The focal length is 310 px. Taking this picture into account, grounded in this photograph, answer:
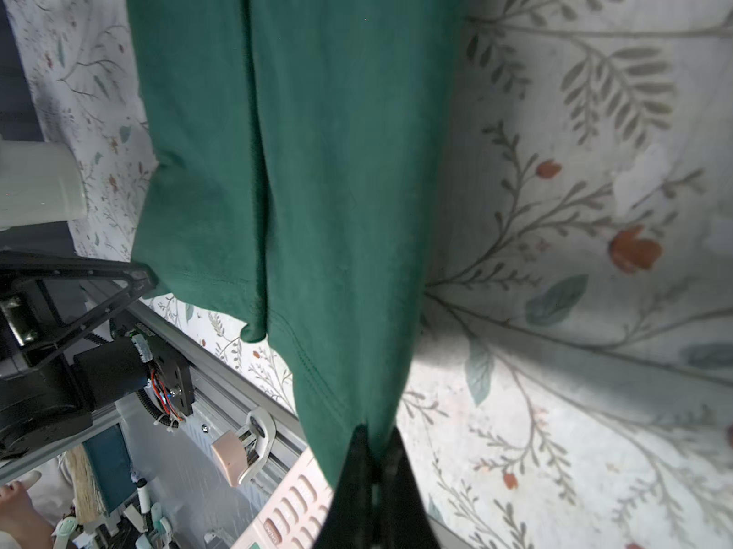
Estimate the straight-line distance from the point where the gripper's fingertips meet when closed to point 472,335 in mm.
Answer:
56

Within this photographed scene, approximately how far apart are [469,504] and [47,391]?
378 mm

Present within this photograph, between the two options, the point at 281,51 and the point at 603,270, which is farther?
the point at 281,51

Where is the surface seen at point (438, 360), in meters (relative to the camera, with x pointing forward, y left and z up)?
(0.138, -0.032, -0.036)

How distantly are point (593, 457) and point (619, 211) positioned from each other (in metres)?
0.08

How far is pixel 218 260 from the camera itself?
0.644 feet

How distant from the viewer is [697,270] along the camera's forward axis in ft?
0.26

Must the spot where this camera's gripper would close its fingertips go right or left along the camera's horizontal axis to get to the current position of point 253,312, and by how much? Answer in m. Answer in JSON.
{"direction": "left", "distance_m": 0.070}

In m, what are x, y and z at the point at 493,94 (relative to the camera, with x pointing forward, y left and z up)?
(0.097, -0.041, 0.055)

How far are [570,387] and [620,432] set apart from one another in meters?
0.02

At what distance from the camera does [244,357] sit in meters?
0.25

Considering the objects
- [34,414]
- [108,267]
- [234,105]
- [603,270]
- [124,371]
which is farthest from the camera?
[124,371]

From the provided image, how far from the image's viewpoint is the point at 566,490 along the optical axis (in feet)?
0.38

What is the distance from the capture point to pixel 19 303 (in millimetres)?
190

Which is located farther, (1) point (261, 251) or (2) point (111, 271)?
(2) point (111, 271)

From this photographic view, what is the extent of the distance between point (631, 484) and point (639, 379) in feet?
0.12

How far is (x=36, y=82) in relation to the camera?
40.5cm

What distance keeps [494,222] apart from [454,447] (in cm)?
10.0

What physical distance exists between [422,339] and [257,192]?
107 millimetres

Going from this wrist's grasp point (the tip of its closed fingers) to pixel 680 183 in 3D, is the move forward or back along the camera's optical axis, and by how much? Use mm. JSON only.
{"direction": "back", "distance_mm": 19}

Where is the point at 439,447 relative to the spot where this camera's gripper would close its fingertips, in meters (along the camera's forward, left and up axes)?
(0.056, -0.033, -0.030)

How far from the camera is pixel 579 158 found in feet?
0.29

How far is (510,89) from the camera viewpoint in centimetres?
9.4

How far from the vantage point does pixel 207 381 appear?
1.033ft

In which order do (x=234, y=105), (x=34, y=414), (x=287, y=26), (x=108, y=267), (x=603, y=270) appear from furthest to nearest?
(x=34, y=414) > (x=108, y=267) > (x=234, y=105) > (x=287, y=26) > (x=603, y=270)

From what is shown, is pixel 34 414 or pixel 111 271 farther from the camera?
pixel 34 414

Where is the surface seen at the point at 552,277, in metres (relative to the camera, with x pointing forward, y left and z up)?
(0.101, -0.062, -0.001)
